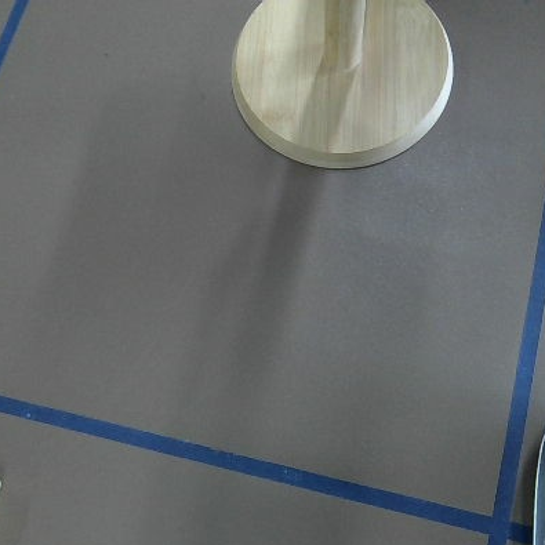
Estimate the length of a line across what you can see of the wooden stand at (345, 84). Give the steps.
True size ≈ 14.8 cm
Edge pixels: (233, 84), (451, 84)
Size in pixels = 451 − 233 = 218 px
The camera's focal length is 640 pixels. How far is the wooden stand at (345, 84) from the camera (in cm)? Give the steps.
Distance from the camera = focal length × true size ÷ size in pixels = 640 × 14.8 ÷ 218 = 43.4 cm
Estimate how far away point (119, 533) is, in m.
0.37
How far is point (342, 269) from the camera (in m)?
0.41
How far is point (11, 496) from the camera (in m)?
0.38
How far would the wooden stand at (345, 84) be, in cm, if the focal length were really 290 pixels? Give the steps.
Distance from the camera = focal length × true size ÷ size in pixels = 290 × 14.8 ÷ 218 = 19.7 cm
